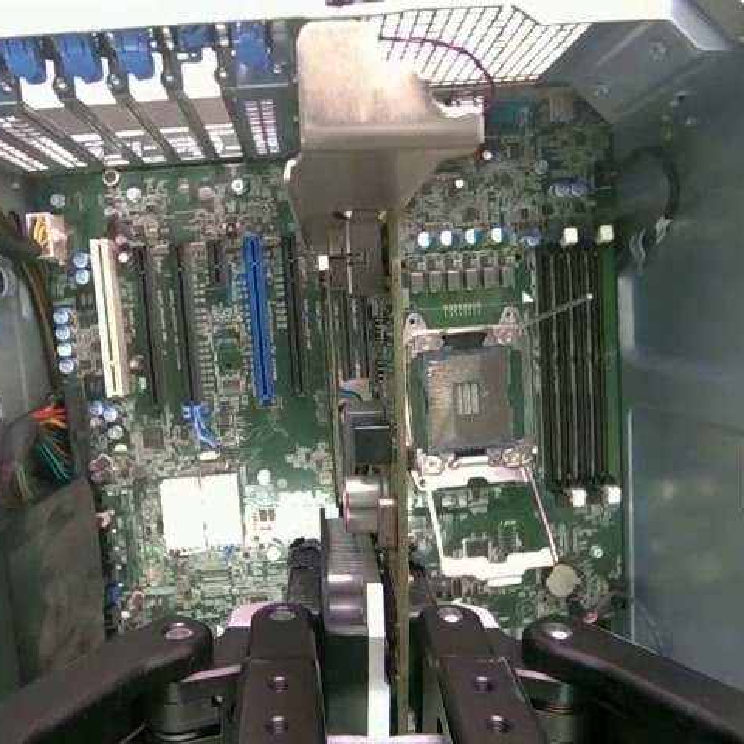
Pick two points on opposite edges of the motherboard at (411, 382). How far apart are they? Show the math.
True size ≈ 30.3 cm
Endpoints: (89, 424), (616, 356)
Size in the image = √((616 − 89)² + (424 − 356)²) = 531 px
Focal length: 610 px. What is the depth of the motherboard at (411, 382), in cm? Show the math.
Distance = focal length × true size ÷ size in the image = 610 × 30.3 ÷ 531 = 34.8 cm
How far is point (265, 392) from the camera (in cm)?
34.4
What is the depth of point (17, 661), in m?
0.240
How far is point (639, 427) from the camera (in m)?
0.341
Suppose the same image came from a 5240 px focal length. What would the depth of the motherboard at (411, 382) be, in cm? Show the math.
Distance = focal length × true size ÷ size in the image = 5240 × 30.3 ÷ 531 = 299.0 cm
